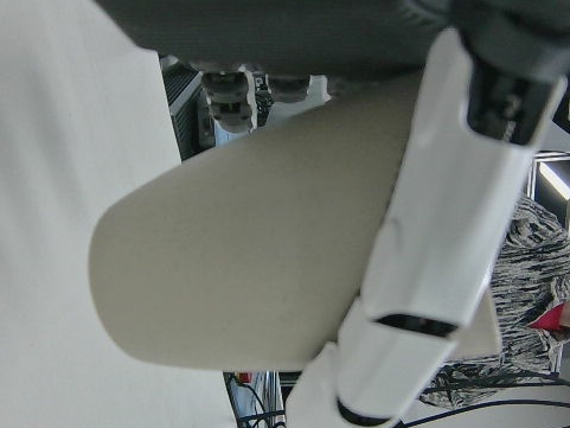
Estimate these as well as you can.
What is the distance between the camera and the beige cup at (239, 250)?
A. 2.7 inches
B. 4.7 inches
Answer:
B
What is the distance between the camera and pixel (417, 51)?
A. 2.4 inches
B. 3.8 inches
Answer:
B
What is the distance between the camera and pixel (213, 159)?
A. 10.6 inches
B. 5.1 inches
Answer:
B
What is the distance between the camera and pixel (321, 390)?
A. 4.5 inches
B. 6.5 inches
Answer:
A
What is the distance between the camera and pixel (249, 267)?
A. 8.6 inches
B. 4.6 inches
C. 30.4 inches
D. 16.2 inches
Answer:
B
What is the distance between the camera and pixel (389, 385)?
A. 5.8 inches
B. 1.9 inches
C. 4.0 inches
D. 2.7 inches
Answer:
C
